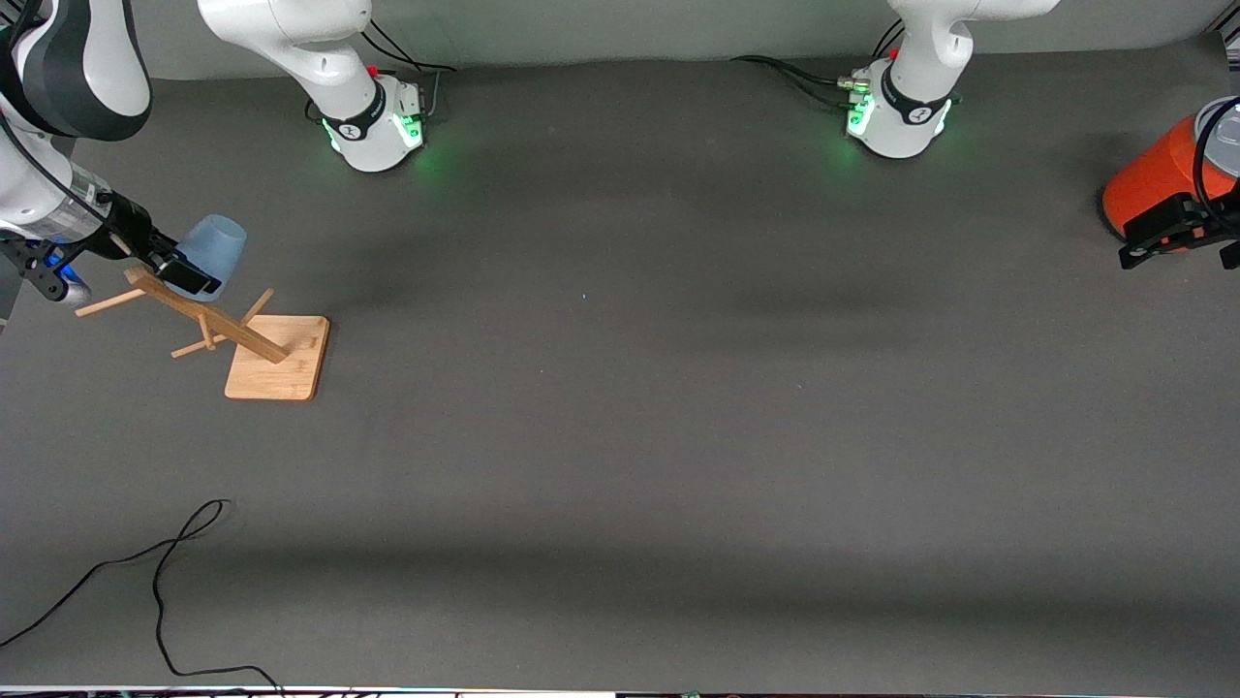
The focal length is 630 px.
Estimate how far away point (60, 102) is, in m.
0.569
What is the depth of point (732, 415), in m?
1.066
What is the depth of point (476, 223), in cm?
121.5
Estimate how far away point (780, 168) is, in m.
1.231
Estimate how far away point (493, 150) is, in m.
1.273
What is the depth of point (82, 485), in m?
1.075
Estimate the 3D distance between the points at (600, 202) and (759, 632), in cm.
79.5
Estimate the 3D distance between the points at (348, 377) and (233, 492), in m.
0.257
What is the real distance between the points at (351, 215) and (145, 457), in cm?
55.2
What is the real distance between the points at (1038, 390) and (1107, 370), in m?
0.123
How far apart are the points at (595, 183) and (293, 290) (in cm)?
60.4
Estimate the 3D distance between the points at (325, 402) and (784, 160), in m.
0.964
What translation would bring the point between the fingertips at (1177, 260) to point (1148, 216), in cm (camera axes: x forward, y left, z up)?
-5.7, 7.6, 3.0
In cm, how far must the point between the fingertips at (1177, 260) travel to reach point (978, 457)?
49.0
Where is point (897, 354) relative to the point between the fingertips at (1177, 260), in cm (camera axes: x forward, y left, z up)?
48.2, 5.7, -9.4
